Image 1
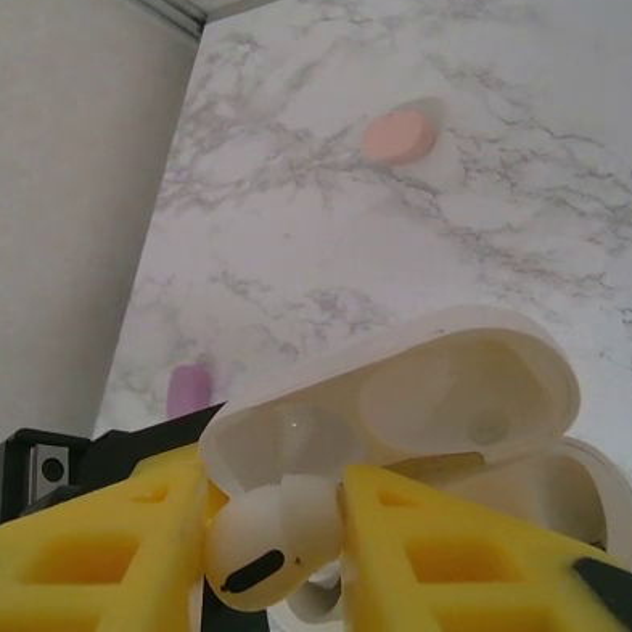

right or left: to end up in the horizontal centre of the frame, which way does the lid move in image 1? left
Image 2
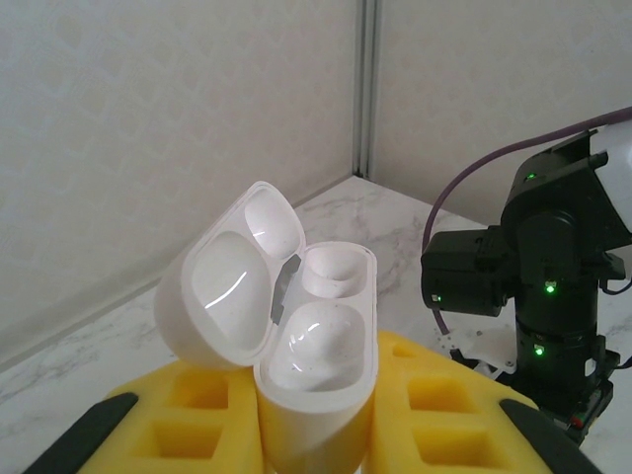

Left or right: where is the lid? left
